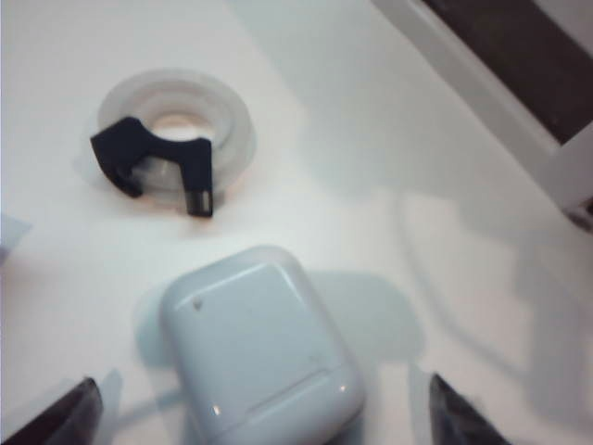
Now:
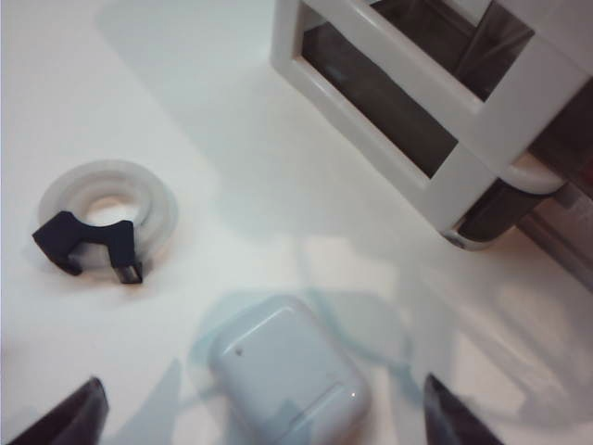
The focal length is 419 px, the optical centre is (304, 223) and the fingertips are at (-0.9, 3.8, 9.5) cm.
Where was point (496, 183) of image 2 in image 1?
out of view
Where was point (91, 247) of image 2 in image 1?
[159, 164]
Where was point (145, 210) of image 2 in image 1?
[224, 133]
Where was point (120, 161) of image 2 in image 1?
[199, 73]
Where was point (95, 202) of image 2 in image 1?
[163, 118]
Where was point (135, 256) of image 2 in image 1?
[212, 182]
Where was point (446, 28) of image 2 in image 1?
out of view
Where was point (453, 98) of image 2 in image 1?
out of view
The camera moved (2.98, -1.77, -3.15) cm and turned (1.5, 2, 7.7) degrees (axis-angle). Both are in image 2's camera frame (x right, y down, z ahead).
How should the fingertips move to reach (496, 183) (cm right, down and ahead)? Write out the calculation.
Match in image 1: out of view, so can't triangulate
Depth ≈ 16.7 cm
Right of the camera = (x − centre x) × depth ÷ focal length = (496 − 304) × 16.7 ÷ 419 = 7.7 cm
Down from the camera = (y − centre y) × depth ÷ focal length = (183 − 223) × 16.7 ÷ 419 = -1.6 cm
Offset = (right, down, depth) − fingertips = (7.7, -1.6, 16.7) − (-0.9, 3.8, 9.5) = (8.6, -5.4, 7.2) cm
Would closing now pinch that exact spot? no
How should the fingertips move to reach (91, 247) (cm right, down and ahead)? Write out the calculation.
Match in image 1: (159, 164)
Lens distortion: small
Corrected for the turn = (159, 164) rotated by (-1.5, -2, -7.7) degrees = (137, 196)
Disparity in y = 196 − 247 = -51 px
Pixels from centre = 196 − 223 = -27 px
Depth = (focal length × move down − pixels from centre × move ahead) ÷ disparity = (419 × (-1.77) − (-27) × (-3.15)) ÷ (-51) = (-741.63 − 85.05) ÷ (-51) = -826.68 ÷ (-51) = 16.2 cm
Right of the camera = (x − centre x) × depth ÷ focal length = (91 − 304) × 16.2 ÷ 419 = -8.2 cm
Down from the camera = (y − centre y) × depth ÷ focal length = (247 − 223) × 16.2 ÷ 419 = 0.9 cm
Offset = (right, down, depth) − fingertips = (-8.2, 0.9, 16.2) − (-0.9, 3.8, 9.5) = (-7.3, -2.9, 6.7) cm
Would closing now pinch that exact spot? no
